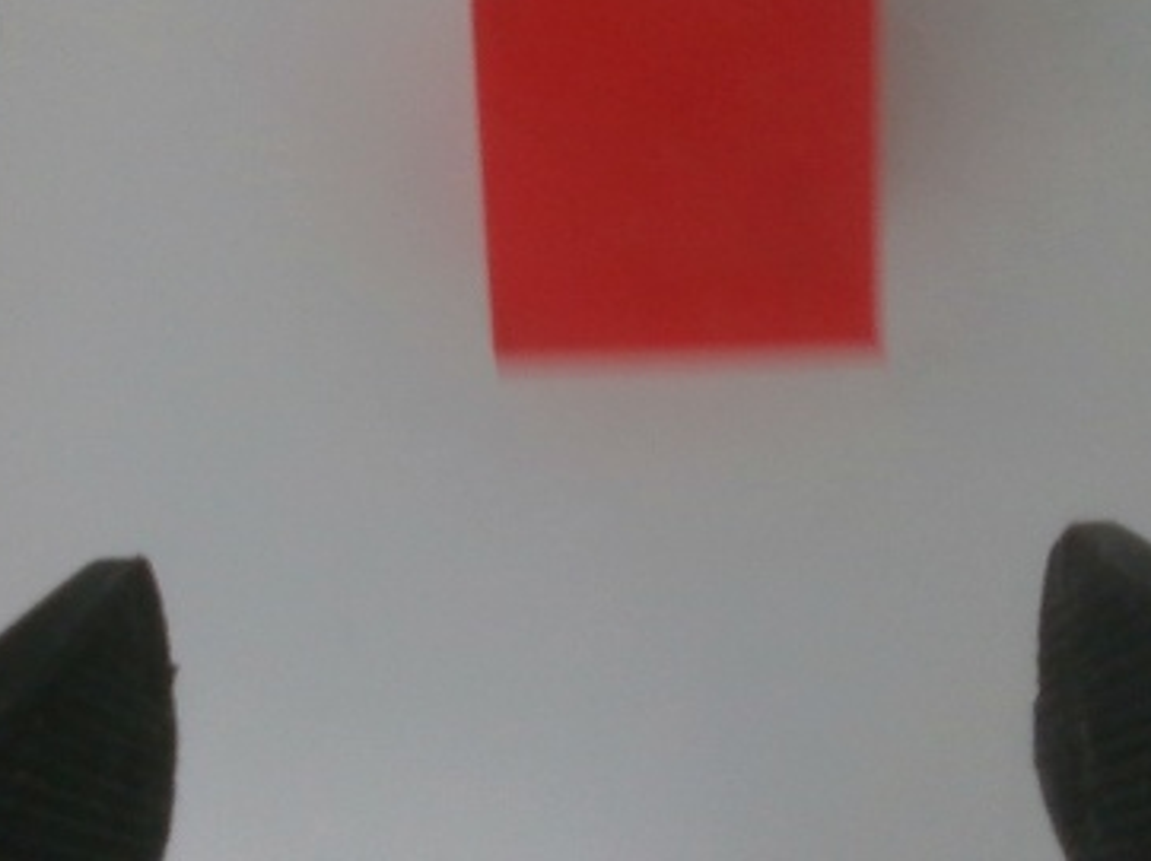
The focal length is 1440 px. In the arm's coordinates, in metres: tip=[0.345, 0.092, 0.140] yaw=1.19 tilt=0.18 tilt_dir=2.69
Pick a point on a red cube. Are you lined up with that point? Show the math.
Red cube: pixel (678, 71)
Spot straight below the gripper: (586, 354)
Error right in the picture ≈ 0.011 m
Error up in the picture ≈ 0.046 m
Picture right, in the arm's axes = (cos(yaw), sin(yaw)) = (cos(1.19), sin(1.19)) = (0.372, 0.928)
Picture up, in the arm's axes = (-sin(yaw), cos(yaw)) = (-0.928, 0.372)
Move = error right × picture right + error up × picture up = 0.011 × (0.372, 0.928) + 0.046 × (-0.928, 0.372) = (-0.039, 0.027) m
Goal = tip + move = (0.345, 0.092) + (-0.039, 0.027) = (0.306, 0.119) m
Length of the move = √((-0.039)² + 0.027²) = 0.047 m
Lined up (within 0.02 m)? 0.047 ≥ 0.02, so no
